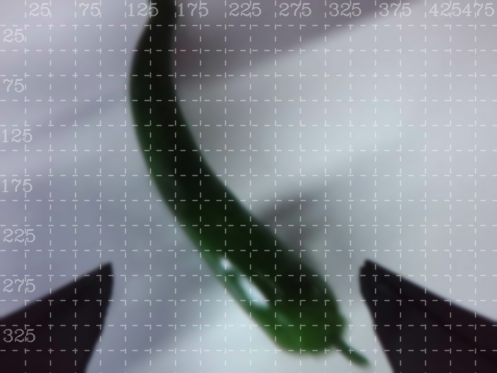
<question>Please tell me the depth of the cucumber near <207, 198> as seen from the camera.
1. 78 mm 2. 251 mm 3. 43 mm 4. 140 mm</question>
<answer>4. 140 mm</answer>
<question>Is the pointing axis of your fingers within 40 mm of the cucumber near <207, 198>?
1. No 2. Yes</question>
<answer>2. Yes</answer>
